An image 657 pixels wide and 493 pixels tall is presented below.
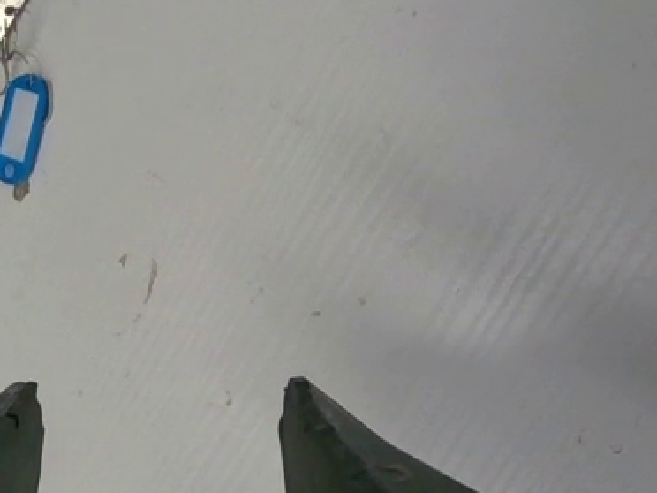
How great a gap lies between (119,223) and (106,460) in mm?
98

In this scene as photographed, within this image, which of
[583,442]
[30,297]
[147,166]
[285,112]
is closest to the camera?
[583,442]

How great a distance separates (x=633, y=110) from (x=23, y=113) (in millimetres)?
235

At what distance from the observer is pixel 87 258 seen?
309mm

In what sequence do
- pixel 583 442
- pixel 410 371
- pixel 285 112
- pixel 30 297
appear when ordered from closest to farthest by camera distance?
pixel 583 442 → pixel 410 371 → pixel 285 112 → pixel 30 297

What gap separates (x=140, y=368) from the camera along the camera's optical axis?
0.967 ft

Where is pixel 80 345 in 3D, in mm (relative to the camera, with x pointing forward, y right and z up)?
(308, -105, -41)

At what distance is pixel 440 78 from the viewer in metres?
0.257

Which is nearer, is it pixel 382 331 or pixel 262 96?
pixel 382 331

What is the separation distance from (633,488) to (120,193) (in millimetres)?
204

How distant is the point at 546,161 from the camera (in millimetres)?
243

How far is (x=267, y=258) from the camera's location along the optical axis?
0.276m

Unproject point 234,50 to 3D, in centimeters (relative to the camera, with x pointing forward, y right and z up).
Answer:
(28.7, -3.6, 7.2)

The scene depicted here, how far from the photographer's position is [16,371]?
32.1 centimetres

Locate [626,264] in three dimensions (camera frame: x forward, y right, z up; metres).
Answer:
(0.233, 0.080, -0.006)

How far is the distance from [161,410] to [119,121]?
0.119m

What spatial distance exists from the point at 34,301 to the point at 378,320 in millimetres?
157

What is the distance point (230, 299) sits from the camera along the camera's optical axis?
0.281 m

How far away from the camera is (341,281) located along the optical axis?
265 mm

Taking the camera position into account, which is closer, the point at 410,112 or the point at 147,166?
the point at 410,112

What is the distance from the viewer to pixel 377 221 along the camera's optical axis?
26.2 centimetres

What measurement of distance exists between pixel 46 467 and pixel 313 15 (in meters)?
0.214

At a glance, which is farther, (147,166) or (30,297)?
(30,297)
